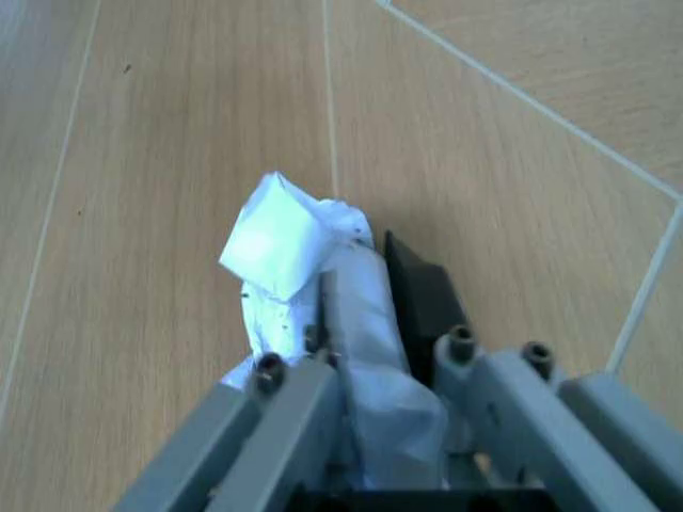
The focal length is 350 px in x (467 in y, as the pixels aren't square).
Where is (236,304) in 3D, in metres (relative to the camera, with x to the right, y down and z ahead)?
(-0.043, 0.014, 0.146)

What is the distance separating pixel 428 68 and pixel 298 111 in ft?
0.221

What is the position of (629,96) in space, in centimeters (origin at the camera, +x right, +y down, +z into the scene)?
(13.2, -5.6, 15.6)

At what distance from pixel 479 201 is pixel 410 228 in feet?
0.103

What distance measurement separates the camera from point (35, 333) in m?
0.150

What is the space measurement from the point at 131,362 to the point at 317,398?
0.108 m

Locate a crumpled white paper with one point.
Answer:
[280,241]

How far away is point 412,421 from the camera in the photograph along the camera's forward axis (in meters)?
0.085

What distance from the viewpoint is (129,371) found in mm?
141

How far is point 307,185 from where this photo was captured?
16.2 cm

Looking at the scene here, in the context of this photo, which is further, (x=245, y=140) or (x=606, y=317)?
(x=245, y=140)

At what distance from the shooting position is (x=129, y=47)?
201 millimetres

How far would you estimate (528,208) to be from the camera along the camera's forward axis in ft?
0.476

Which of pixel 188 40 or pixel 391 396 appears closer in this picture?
pixel 391 396

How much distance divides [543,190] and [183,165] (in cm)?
16.6

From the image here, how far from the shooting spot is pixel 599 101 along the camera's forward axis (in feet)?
0.514

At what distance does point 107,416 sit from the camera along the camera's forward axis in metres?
0.136

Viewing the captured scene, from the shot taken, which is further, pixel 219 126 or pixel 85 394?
pixel 219 126
